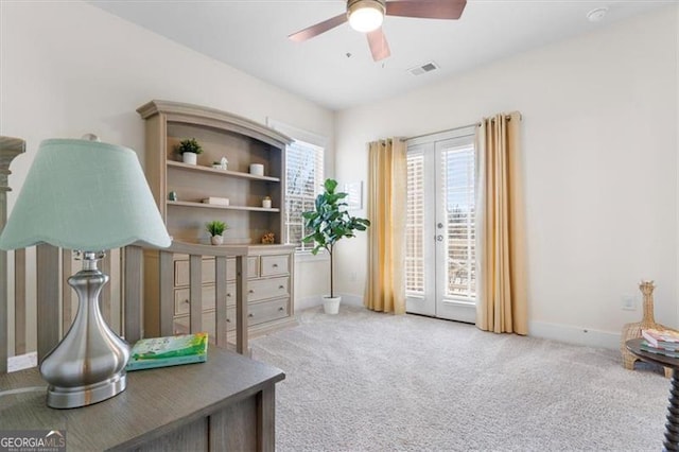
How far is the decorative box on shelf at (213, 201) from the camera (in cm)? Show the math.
Edge pixels: (201, 200), (229, 202)
True size ≈ 29.1 cm
Size in pixels = √((229 - 201)² + (202 - 200)²) = 28 px
Focal length ≈ 330 px
Depth = focal length × true size / size in pixels = 330 × 29.1 / 28 = 343.0 cm
